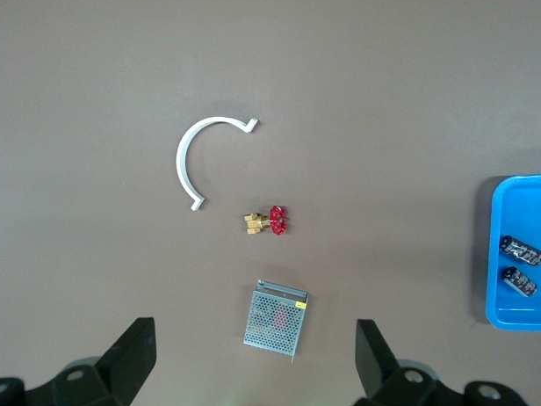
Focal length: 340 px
- What's the depth to the point at (475, 167)?
- Approx. 563 millimetres.
- How much distance separates the camera from the point at (320, 80)?
- Approx. 581 millimetres.
- how far apart the point at (320, 80) and the point at (192, 271)
- Approx. 428 millimetres.
- Give me the depth of the point at (522, 258).
- Approx. 548 millimetres.
